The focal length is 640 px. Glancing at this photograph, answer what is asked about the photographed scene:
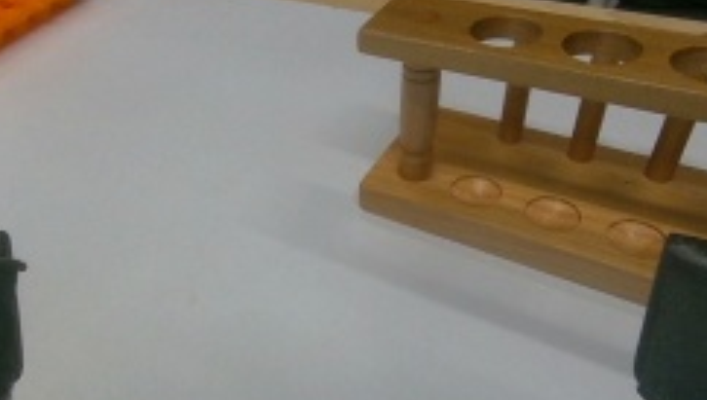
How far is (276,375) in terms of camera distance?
219 millimetres

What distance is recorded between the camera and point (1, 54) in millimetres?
407

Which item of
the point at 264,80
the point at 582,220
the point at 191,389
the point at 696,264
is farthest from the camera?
the point at 264,80

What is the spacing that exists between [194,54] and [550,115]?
21.1 cm

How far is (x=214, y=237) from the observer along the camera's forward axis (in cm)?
27.1

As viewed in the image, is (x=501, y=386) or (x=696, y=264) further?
(x=501, y=386)

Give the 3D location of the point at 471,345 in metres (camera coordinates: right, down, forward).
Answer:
(0.040, 0.051, 0.228)

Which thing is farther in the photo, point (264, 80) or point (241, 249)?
point (264, 80)

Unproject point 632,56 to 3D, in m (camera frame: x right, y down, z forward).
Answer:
(0.085, -0.044, 0.213)

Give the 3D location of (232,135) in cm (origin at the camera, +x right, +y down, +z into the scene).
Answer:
(-6.4, -3.3, 32.7)

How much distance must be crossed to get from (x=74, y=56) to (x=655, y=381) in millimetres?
399

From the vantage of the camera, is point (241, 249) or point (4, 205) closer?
point (241, 249)

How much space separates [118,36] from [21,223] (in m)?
0.183

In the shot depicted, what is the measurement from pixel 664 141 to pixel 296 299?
0.149 metres

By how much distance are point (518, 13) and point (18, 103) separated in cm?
28.7

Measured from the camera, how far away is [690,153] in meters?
0.304

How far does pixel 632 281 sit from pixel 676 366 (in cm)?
15.9

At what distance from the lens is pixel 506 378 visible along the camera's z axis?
0.219 metres

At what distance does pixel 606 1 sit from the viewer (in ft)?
5.444

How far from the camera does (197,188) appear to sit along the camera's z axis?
0.970 ft

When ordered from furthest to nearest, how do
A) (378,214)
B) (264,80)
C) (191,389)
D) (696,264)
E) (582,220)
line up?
(264,80), (378,214), (582,220), (191,389), (696,264)

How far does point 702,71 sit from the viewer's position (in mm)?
209

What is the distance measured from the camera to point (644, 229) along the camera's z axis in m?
0.248
